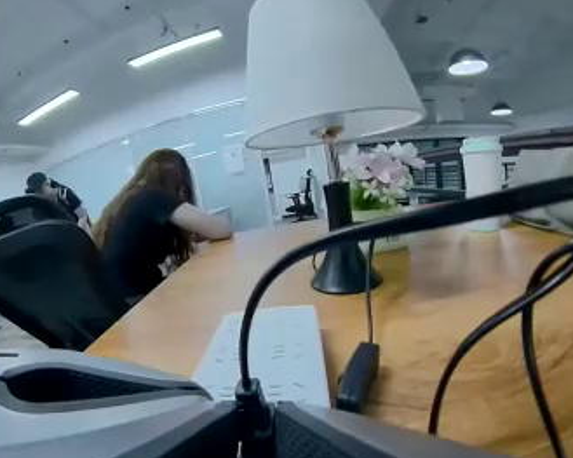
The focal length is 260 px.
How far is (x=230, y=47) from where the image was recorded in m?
3.69

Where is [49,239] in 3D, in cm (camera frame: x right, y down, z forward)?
(-40.7, 0.3, 35.4)

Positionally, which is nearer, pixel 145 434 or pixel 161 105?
pixel 145 434

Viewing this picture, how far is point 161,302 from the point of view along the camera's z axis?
0.38m

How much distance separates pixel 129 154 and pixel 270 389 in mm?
4871

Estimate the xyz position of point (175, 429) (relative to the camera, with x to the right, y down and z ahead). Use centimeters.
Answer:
(-3.5, 6.4, 6.5)

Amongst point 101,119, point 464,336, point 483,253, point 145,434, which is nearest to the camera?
point 145,434

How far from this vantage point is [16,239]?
328 millimetres

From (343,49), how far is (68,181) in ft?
18.47

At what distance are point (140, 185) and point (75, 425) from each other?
91.7 cm

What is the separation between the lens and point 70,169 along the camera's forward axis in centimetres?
398.4

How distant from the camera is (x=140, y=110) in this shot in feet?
12.70

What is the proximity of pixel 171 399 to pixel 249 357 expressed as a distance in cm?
8.9

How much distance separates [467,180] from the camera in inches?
20.45

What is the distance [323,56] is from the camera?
0.745 ft

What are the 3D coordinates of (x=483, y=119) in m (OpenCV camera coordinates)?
(4.339, -2.535, 5.126)

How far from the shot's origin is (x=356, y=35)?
23.0cm

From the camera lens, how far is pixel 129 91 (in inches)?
148.09

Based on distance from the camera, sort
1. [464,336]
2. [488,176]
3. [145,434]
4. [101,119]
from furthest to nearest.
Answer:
[101,119]
[488,176]
[464,336]
[145,434]

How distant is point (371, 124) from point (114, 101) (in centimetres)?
499.7

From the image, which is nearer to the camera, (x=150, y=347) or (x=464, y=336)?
(x=464, y=336)

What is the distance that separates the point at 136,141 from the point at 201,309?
4.62m
